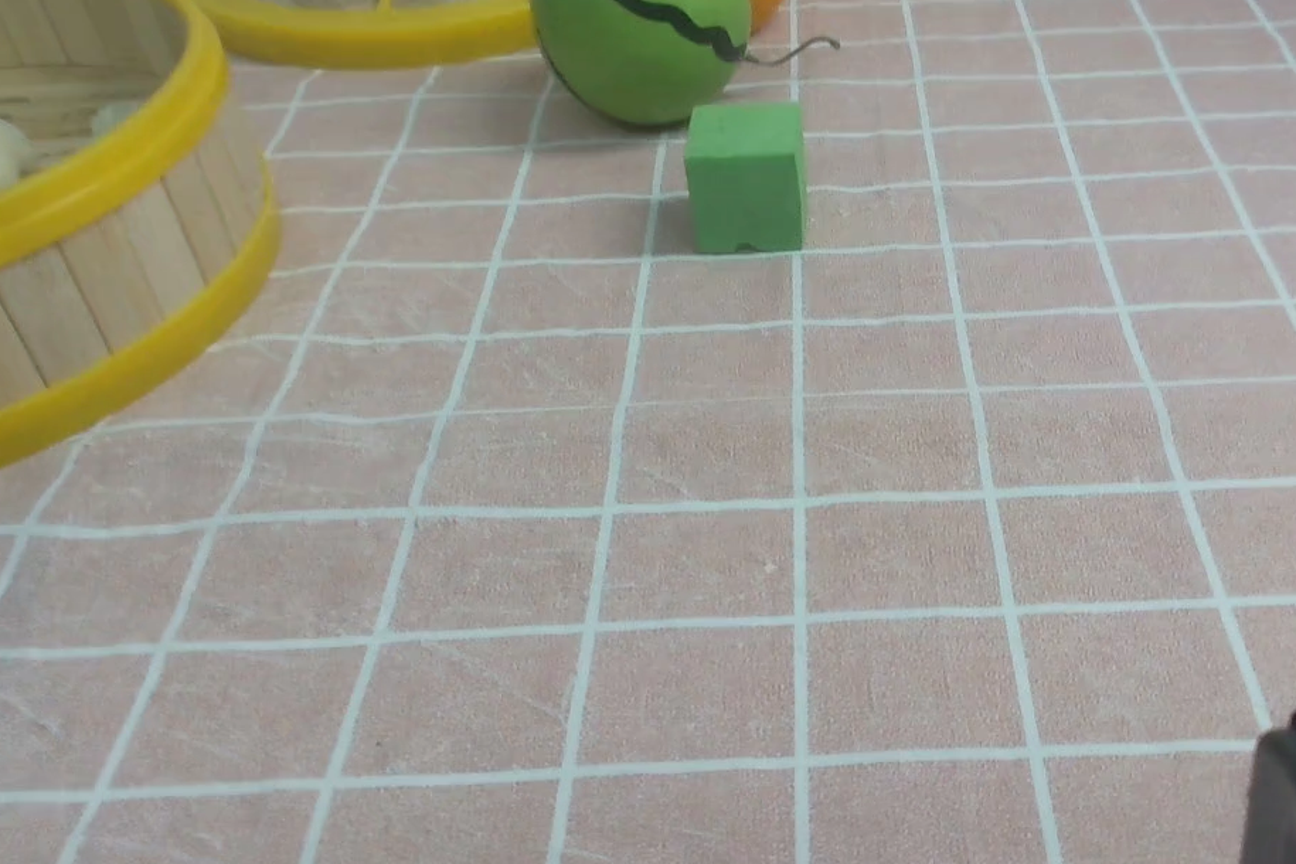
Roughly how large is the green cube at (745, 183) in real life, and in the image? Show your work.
Actual size ≈ 4.6 cm
Opposite edges: (744, 103), (747, 250)
Size in pixels = √((747 - 744)² + (250 - 103)²) = 147 px
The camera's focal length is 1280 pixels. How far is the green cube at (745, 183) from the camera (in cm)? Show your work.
Depth = focal length · actual size / size in pixels = 1280 · 4.6 / 147 = 40.1 cm
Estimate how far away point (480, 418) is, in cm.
35.2
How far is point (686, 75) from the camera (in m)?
0.446
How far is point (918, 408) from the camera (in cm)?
34.9
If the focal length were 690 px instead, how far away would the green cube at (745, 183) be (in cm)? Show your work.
Depth = focal length · actual size / size in pixels = 690 · 4.6 / 147 = 21.6 cm
